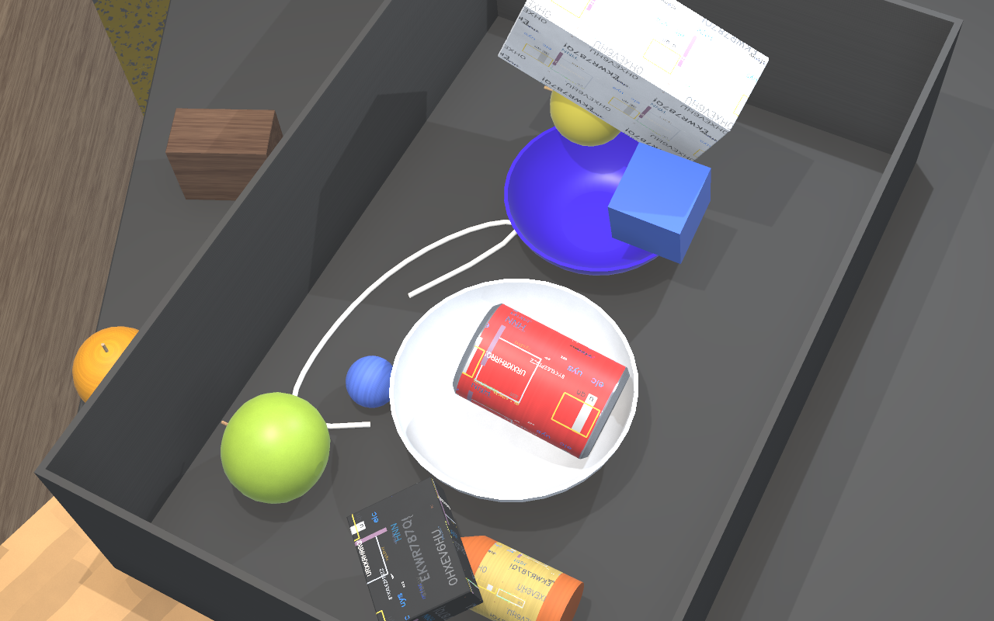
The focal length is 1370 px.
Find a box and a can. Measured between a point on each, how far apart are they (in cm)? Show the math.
Box: at (414, 556), depth ~ 91.9 cm
Can: at (540, 379), depth ~ 95.5 cm
Difference in the image plane ~ 14.4 cm
Depth difference = 95.5 - 91.9 = 3.6 cm
Total distance = sqrt(difference in the image plane**2 + depth difference**2) = sqrt(14.4**2 + 3.6**2) = 14.8 cm
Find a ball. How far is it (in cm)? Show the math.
Pixel: (370, 381)
Edges: (366, 406), (370, 355)
Apparent span = sqrt((370 - 366)**2 + (406 - 355)**2) = 51 px
True span ~ 3.9 cm
Depth = focal length * true span / apparent span = 1370 * 3.9 / 51 = 104.8 cm
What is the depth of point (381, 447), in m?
1.04
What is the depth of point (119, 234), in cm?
116.3
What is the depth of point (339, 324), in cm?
109.5
